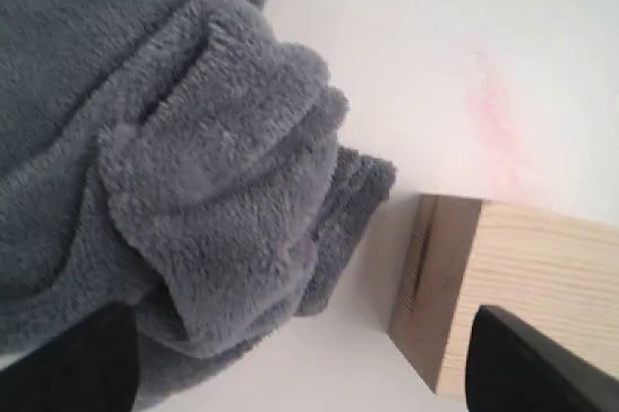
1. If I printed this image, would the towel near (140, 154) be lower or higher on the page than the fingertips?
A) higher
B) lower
A
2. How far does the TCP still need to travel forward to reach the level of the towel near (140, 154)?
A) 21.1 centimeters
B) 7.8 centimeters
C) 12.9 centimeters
B
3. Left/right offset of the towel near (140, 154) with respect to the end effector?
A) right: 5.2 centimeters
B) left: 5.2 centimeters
B
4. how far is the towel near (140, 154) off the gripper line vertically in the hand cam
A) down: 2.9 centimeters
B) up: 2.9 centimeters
B
